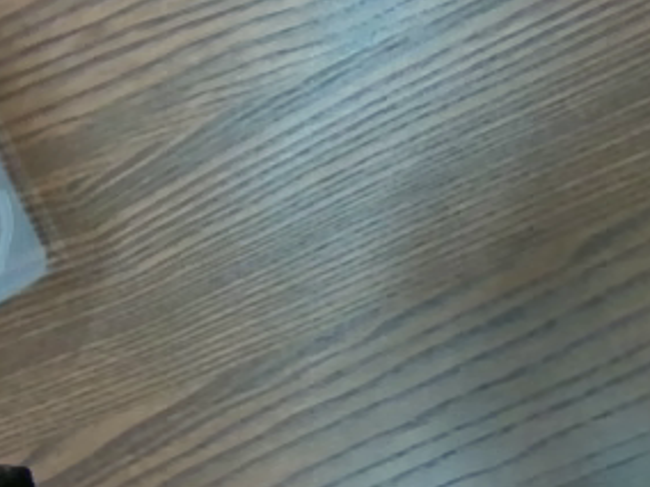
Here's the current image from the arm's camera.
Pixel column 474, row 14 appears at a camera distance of 25.4 cm.
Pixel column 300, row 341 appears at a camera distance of 28.6 cm.
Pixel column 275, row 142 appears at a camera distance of 27.5 cm.
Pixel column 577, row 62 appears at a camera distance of 25.1 cm.
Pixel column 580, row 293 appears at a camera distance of 26.4 cm.
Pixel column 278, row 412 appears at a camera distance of 29.3 cm.
